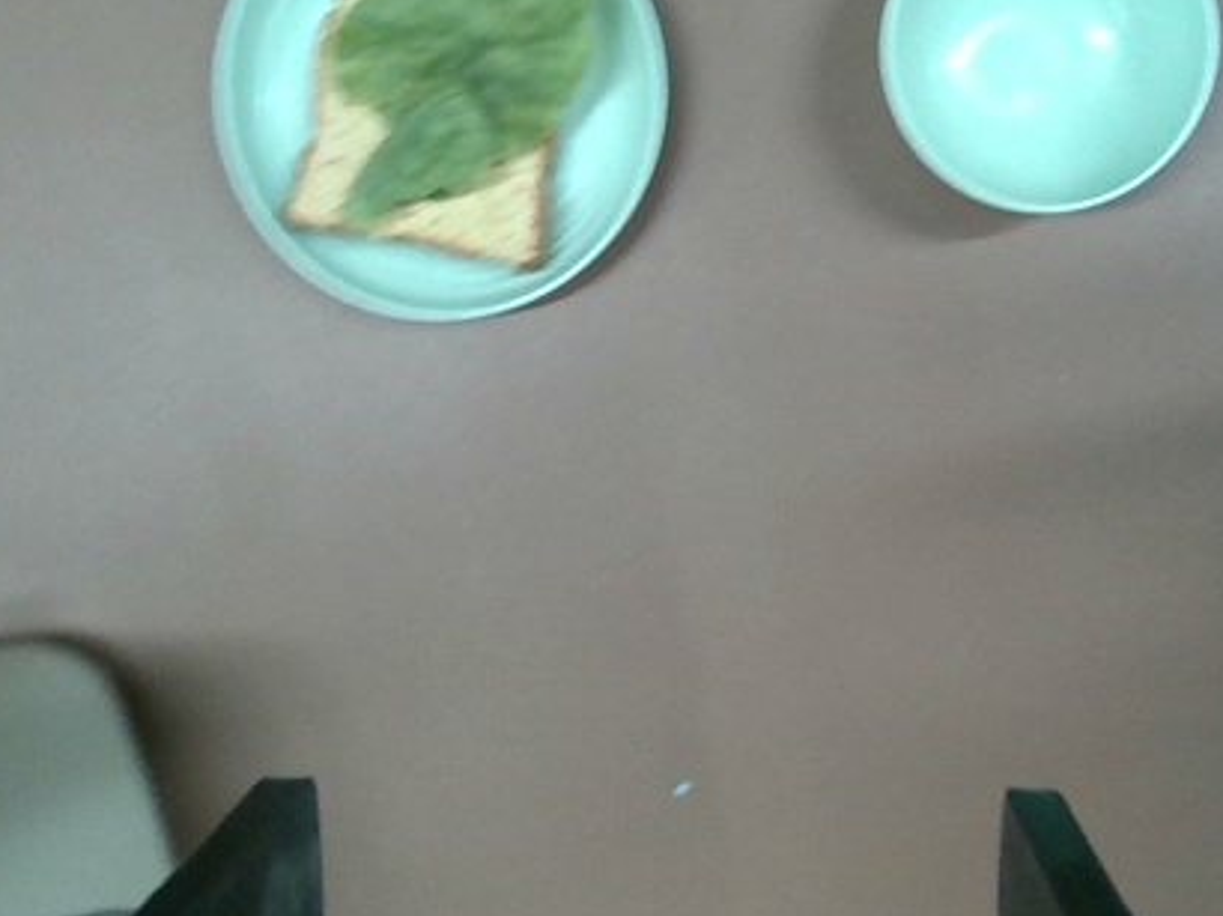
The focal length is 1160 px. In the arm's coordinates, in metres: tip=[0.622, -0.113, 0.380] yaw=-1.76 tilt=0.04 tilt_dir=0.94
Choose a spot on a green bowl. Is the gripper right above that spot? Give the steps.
Green bowl: at (1054, 22)
Spot straight below the gripper: (741, 488)
Offset right in the picture ≈ 0.142 m
Offset up in the picture ≈ 0.207 m
Picture right, in the arm's axes = (cos(yaw), sin(yaw)) = (cos(-1.76), sin(-1.76)) = (-0.188, -0.982)
Picture up, in the arm's axes = (-sin(yaw), cos(yaw)) = (0.982, -0.188)
Move = offset right * picture right + offset up * picture up = 0.142 * (-0.188, -0.982) + 0.207 * (0.982, -0.188) = (0.177, -0.178) m
Goal = tip + move = (0.622, -0.113) + (0.177, -0.178) = (0.799, -0.291) m
Length of the move = sqrt(0.177^2 + (-0.178)^2) = 0.251 m
Lined up (within 0.02 m)? 0.251 >= 0.02, so no
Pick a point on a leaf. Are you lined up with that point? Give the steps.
Leaf: at (463, 43)
Spot straight below the gripper: (741, 488)
Offset right in the picture ≈ -0.116 m
Offset up in the picture ≈ 0.201 m
Picture right, in the arm's axes = (cos(yaw), sin(yaw)) = (cos(-1.76), sin(-1.76)) = (-0.188, -0.982)
Picture up, in the arm's axes = (-sin(yaw), cos(yaw)) = (0.982, -0.188)
Move = offset right * picture right + offset up * picture up = -0.116 * (-0.188, -0.982) + 0.201 * (0.982, -0.188) = (0.219, 0.076) m
Goal = tip + move = (0.622, -0.113) + (0.219, 0.076) = (0.841, -0.037) m
Length of the move = sqrt(0.219^2 + 0.076^2) = 0.232 m
Lined up (within 0.02 m)? 0.232 >= 0.02, so no
